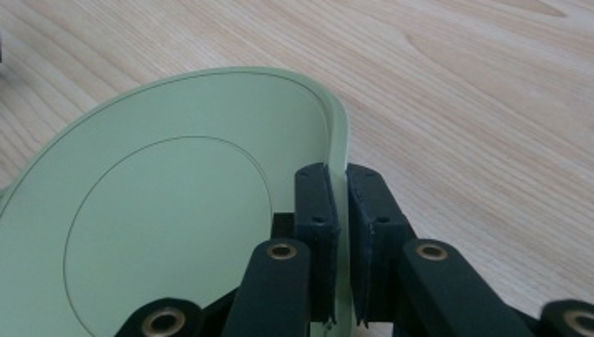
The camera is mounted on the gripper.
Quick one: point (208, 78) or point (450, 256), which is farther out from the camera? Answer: Point (208, 78).
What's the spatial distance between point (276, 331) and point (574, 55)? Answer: 18.6 centimeters.
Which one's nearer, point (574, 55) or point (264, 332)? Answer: Point (264, 332).
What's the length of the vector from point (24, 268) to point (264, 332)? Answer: 12.2 centimeters.
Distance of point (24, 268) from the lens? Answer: 12.9 centimeters.
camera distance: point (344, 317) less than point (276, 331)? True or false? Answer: False.
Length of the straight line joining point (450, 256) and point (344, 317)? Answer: 3.0 centimeters.
